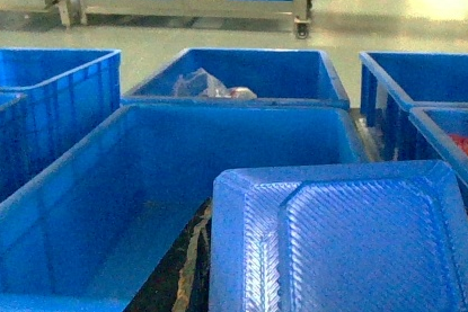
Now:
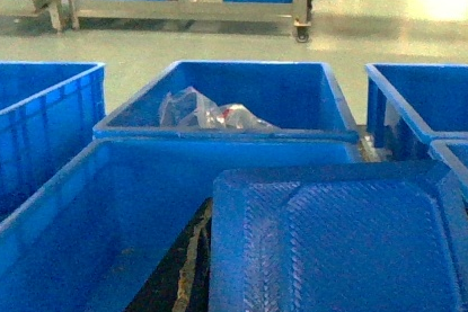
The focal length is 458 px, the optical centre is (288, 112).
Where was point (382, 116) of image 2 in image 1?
[374, 98]
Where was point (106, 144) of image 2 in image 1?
[133, 109]
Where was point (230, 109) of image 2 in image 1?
[236, 91]
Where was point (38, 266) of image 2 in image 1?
[86, 196]
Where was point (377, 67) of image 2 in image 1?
[370, 54]
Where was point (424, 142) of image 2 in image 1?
[405, 110]
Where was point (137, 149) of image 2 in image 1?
[159, 113]
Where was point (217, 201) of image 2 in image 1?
on the gripper
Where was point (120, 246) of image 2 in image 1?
[143, 198]
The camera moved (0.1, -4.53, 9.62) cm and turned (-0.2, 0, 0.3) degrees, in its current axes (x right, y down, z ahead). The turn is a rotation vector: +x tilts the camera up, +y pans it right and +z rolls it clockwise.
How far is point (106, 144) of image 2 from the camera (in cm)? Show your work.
Same point in image 1: (133, 109)
Lens distortion: small
With the camera's turn undone = (133, 109) rotated by (0.2, 0, -0.3) degrees = (133, 108)
Disparity in y = 108 - 144 = -36 px
Pixels from centre = 108 - 112 = -4 px
Depth = (focal length * move down - pixels from centre * move ahead) / disparity = (458 * (-4.53) - (-4) * 9.62) / (-36) = (-2074.74 - (-38.48)) / (-36) = -2036.26 / (-36) = 56.6 cm
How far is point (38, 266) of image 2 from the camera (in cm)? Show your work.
Same point in image 1: (86, 196)
Lens distortion: small
With the camera's turn undone = (86, 196) rotated by (0.2, 0, -0.3) degrees = (87, 195)
Disparity in y = 195 - 266 = -71 px
Pixels from centre = 195 - 112 = 83 px
Depth = (focal length * move down - pixels from centre * move ahead) / disparity = (458 * (-4.53) - 83 * 9.62) / (-71) = (-2074.74 - 798.46) / (-71) = -2873.2 / (-71) = 40.5 cm
